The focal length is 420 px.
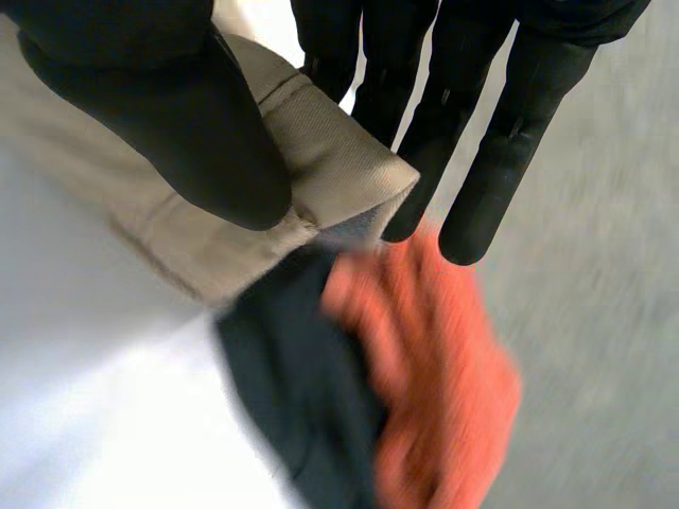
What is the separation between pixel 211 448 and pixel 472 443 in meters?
0.137

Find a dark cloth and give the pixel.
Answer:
[288,383]

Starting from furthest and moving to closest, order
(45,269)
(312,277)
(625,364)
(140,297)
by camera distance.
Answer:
(625,364)
(312,277)
(140,297)
(45,269)

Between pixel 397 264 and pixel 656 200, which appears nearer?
pixel 397 264

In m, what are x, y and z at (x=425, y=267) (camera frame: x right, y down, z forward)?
(0.048, 0.009, 0.224)

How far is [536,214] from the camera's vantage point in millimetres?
568

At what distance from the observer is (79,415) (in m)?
0.170

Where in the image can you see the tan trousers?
[330,159]

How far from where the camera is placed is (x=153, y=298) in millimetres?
216

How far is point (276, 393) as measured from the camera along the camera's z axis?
0.246 m

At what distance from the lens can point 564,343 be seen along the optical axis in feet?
1.987

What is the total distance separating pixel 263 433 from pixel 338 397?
0.159ft

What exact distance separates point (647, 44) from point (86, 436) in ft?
2.055

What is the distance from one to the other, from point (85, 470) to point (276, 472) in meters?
0.115

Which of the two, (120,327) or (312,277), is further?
(312,277)

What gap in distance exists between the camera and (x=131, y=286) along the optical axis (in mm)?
208

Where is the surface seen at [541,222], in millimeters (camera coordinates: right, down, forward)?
(281, -40, 568)

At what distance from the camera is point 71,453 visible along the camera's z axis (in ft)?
0.535

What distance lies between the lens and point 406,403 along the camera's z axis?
0.820 feet
